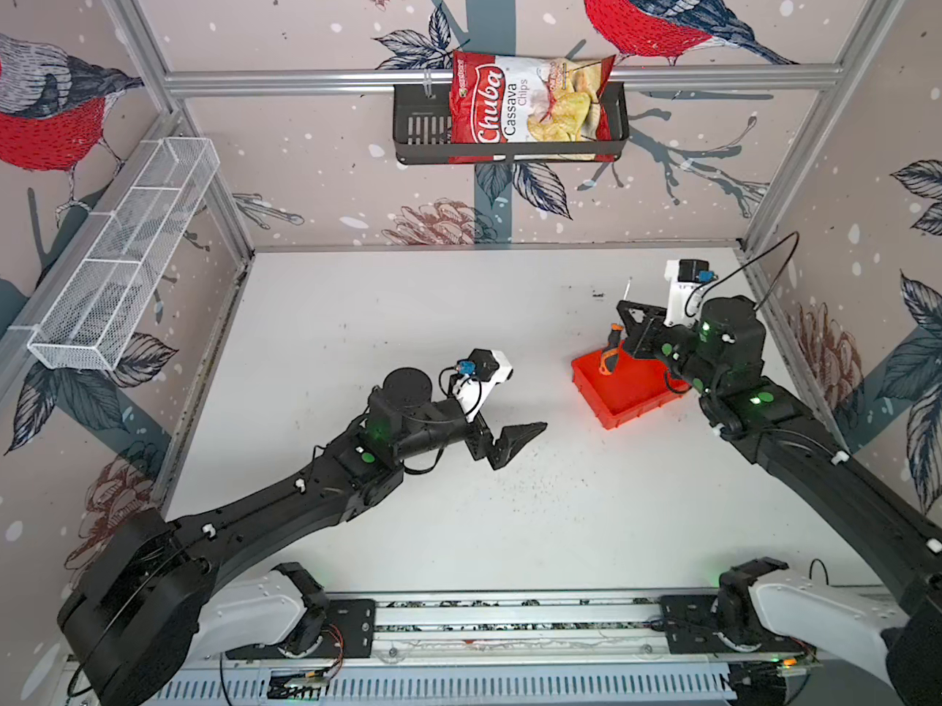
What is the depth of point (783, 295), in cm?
116.8
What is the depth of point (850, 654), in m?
0.515
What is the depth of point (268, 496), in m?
0.524
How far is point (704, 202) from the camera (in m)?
1.190
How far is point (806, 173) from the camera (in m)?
1.079
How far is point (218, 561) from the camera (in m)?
0.444
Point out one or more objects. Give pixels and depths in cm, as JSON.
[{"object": "red cassava chips bag", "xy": [524, 104], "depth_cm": 89.0}]
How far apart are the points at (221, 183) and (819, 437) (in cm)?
112.5
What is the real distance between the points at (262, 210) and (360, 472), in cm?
79.5
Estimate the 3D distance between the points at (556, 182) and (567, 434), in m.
0.541
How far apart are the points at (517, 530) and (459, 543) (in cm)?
9.4
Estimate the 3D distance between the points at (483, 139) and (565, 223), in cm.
40.1
